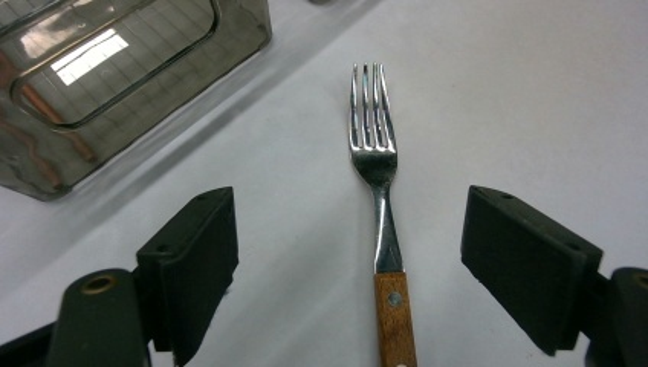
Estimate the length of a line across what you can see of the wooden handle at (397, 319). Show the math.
True size ~ 1.4 cm
Edges: (377, 321), (411, 318)
Size in the image = sqrt((411 - 377)**2 + (321 - 318)**2) = 34 px
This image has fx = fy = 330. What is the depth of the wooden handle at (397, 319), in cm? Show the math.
Distance from the camera = focal length * true size / size in the image = 330 * 1.4 / 34 = 13.6 cm
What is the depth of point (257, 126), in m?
0.177
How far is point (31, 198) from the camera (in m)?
0.160
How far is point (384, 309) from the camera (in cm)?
13.7
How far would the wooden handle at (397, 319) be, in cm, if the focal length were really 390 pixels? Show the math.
Distance from the camera = focal length * true size / size in the image = 390 * 1.4 / 34 = 16.1 cm
